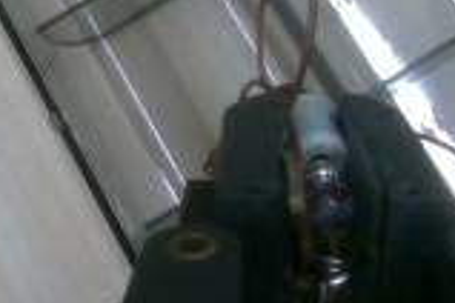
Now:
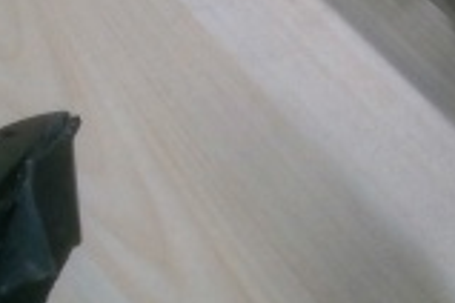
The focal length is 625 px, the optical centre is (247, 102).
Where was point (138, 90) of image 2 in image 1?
out of view
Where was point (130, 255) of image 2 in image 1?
out of view
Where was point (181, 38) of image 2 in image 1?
out of view
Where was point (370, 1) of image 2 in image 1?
hidden
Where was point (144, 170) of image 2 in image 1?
out of view
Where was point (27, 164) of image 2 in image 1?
on the gripper
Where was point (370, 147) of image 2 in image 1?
out of view
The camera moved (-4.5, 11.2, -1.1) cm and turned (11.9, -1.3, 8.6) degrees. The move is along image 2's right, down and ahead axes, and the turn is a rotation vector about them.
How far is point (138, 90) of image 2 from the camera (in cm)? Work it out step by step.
Match in image 1: out of view, so can't triangulate
Depth ≈ 17.2 cm
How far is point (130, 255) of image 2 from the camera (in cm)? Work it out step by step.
Match in image 1: out of view, so can't triangulate
Depth ≈ 15.6 cm
